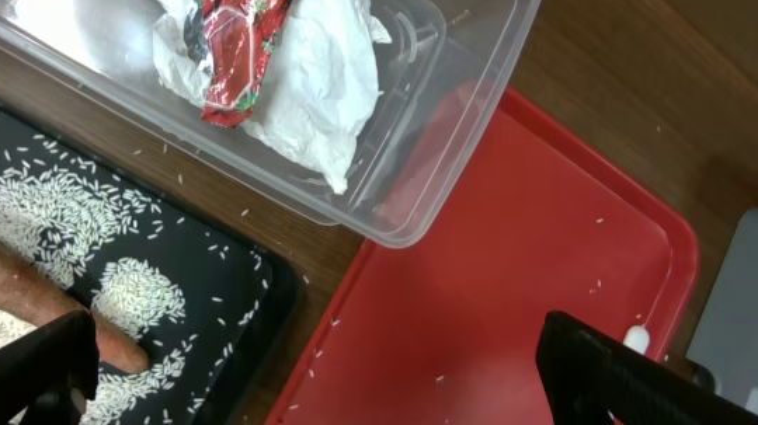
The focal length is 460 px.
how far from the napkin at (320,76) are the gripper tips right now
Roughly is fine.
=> I estimate 23 centimeters.
